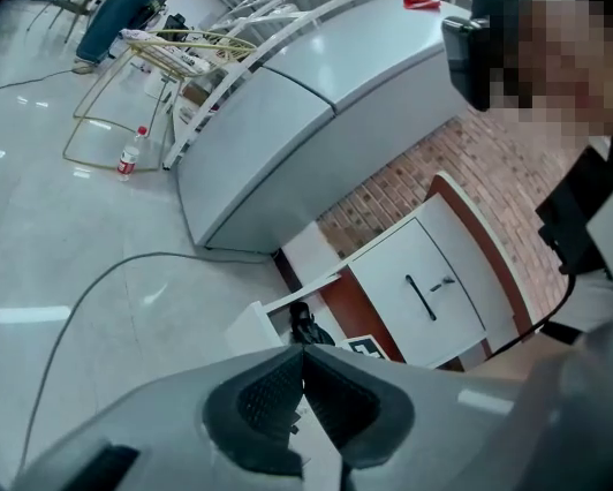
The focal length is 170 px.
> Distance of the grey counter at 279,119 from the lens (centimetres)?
45.3 centimetres
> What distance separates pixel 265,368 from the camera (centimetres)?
6.3 centimetres
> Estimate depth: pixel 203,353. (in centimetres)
40.4 centimetres
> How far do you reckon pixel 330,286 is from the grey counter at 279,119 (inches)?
20.0 inches
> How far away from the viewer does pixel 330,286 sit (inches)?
18.2 inches
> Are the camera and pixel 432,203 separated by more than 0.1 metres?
yes
